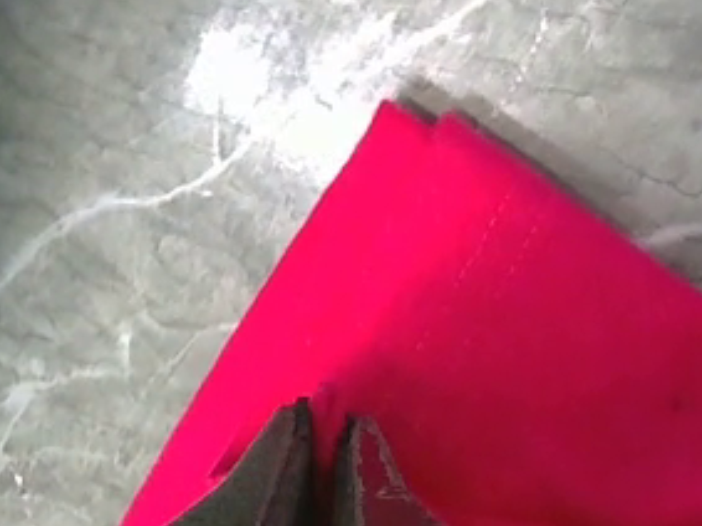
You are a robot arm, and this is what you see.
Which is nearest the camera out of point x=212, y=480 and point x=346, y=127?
Point x=346, y=127.
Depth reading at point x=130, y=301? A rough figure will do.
198 mm.
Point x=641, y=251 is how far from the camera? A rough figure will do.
160 mm.
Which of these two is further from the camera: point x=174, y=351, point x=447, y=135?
Point x=174, y=351.
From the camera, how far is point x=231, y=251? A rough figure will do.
187 mm.
